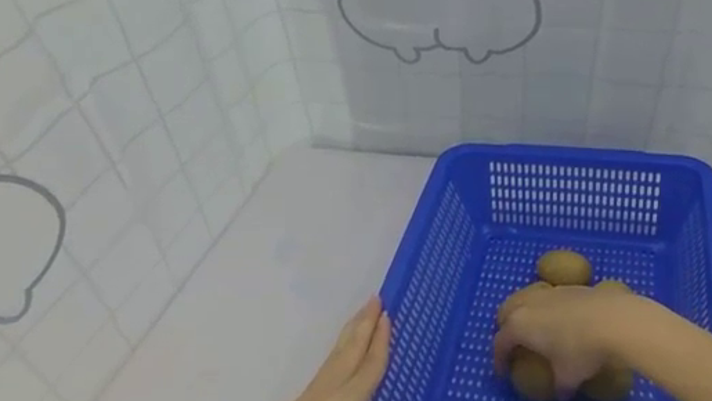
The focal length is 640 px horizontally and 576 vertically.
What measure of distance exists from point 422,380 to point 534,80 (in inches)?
13.36

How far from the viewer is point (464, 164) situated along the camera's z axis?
0.631 m

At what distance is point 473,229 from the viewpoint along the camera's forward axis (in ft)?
2.166

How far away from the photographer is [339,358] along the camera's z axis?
1.574 feet

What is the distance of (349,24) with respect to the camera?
67.2 cm

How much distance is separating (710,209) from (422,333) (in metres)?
0.271

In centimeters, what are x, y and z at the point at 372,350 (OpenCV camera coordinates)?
(1.4, 11.4, 47.8)

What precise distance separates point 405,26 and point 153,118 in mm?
255

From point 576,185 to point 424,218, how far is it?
6.56 inches

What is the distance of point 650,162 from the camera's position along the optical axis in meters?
0.573

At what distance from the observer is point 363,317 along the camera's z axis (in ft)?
1.664

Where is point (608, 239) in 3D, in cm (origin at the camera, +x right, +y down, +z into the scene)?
(25.4, 4.6, 62.9)

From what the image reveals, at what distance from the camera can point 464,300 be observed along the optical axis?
2.025 feet

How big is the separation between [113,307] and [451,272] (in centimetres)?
29.2

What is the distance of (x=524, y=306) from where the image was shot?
48.2 cm

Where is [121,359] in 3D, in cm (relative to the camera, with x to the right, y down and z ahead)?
(-20.5, 15.4, 66.9)

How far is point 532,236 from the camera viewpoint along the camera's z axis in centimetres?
65.6

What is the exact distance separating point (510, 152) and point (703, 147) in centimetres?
21.4
